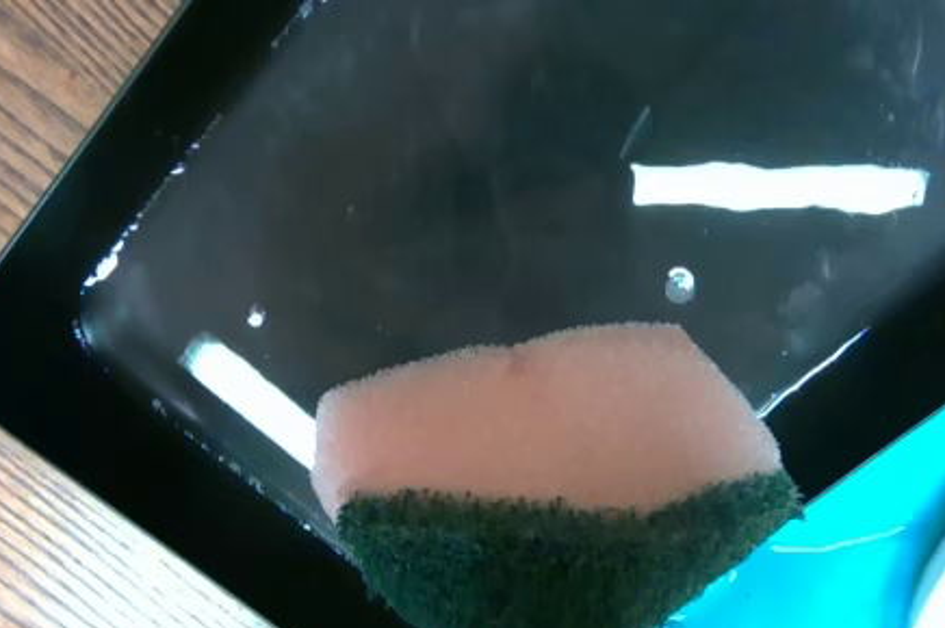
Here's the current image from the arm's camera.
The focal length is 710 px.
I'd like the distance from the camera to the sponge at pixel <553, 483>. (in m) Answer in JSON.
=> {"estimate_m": 0.068}
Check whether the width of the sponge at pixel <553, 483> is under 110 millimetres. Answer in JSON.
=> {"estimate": true}
